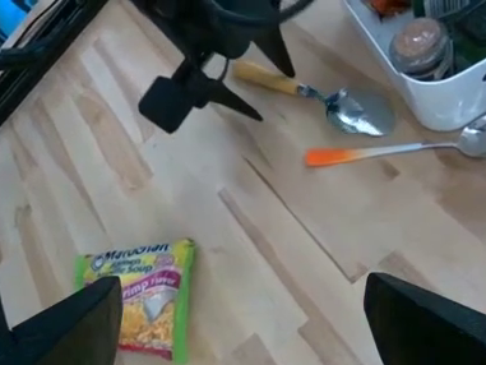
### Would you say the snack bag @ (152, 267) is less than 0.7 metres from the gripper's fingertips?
Yep.

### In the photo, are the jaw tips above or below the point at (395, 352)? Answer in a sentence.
In the photo, the jaw tips are above the point at (395, 352).

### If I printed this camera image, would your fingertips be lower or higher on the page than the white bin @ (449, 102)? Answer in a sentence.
In the camera image, the fingertips appear lower than the white bin @ (449, 102).

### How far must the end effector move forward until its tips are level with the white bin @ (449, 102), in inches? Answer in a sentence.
Along the tool axis, the white bin @ (449, 102) sits beyond the tool tip by 7.8 inches.

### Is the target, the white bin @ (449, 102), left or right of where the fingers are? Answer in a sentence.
In the photo, the white bin @ (449, 102) is found to the right of the gripper.

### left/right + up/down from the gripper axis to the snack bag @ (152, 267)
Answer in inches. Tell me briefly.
Go 2.7 inches left and 4.5 inches down.

